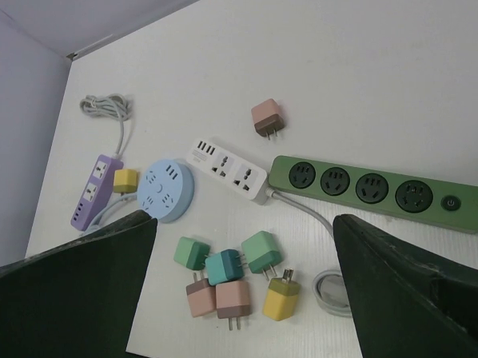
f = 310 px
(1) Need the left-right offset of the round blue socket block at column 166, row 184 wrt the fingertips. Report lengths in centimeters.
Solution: Should be 13.8cm left.
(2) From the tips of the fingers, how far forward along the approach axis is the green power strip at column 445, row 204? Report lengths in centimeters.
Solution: 10.2cm.
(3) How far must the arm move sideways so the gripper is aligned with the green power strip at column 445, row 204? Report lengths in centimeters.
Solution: Roughly 20.5cm right for the green power strip at column 445, row 204.
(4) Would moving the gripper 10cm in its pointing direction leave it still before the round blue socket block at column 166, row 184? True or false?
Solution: true
